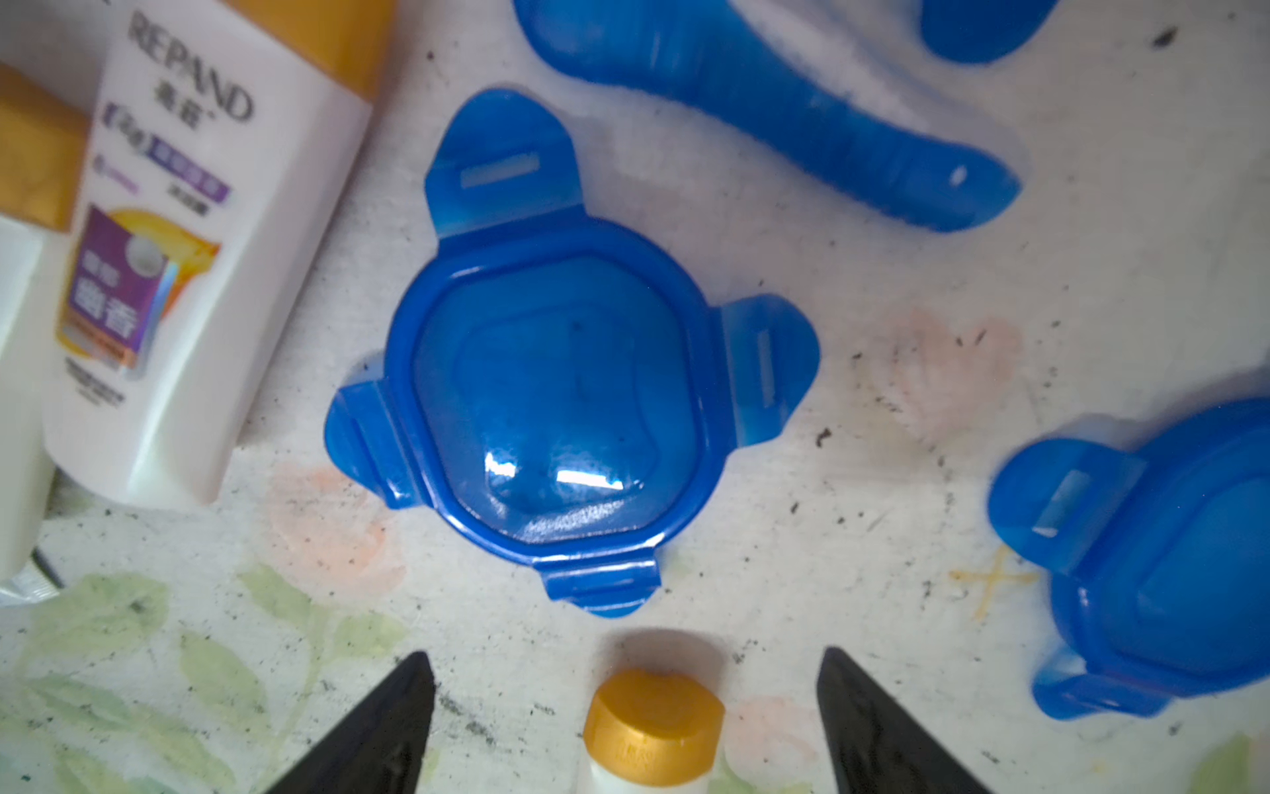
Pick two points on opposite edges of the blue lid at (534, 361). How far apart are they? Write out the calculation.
Actual span ~ 8.9 cm
Opposite edges: (421, 272), (707, 497)
Span in pixels = sqrt((707 - 421)**2 + (497 - 272)**2) = 364 px
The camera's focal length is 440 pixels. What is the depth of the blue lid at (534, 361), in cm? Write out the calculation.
Distance = focal length * actual span / span in pixels = 440 * 8.9 / 364 = 10.8 cm
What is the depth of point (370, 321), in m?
0.113
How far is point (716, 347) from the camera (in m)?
0.109
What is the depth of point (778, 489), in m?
0.130
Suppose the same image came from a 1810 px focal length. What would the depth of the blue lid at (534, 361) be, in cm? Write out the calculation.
Distance = focal length * actual span / span in pixels = 1810 * 8.9 / 364 = 44.3 cm
